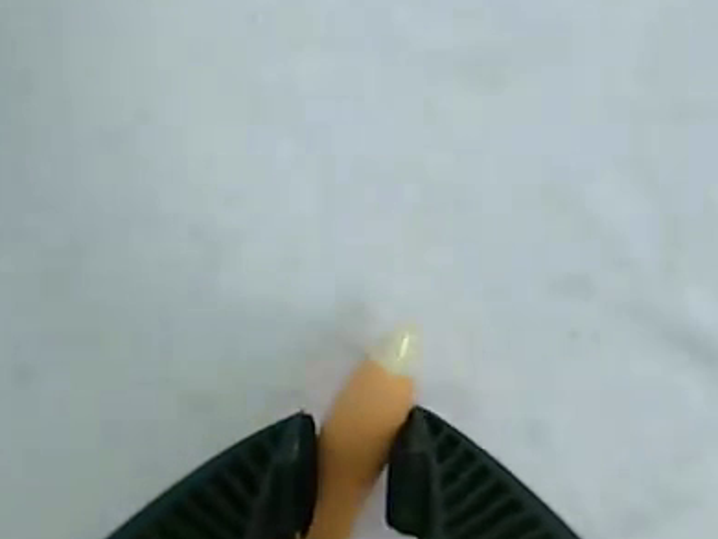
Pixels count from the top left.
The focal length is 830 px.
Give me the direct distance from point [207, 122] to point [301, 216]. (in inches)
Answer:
They're about 0.8 in apart.
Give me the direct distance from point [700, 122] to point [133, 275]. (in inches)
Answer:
They're about 3.7 in apart.
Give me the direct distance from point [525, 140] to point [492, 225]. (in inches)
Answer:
They're about 0.6 in apart.
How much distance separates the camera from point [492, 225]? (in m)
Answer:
Looks like 0.133 m.
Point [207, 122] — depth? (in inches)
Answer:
Maybe 5.4 in.
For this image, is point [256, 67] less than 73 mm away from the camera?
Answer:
no
